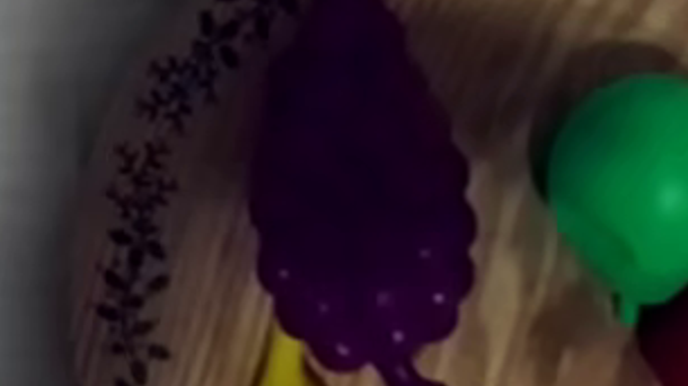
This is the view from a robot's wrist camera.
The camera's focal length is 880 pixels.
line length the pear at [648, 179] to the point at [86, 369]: 0.181 meters
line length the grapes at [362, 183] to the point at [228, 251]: 0.061 meters
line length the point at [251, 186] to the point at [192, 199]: 0.030 meters
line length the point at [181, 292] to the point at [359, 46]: 0.095 meters
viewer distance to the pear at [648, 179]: 0.233 meters
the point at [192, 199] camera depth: 0.267 meters
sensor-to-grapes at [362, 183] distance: 0.231 meters
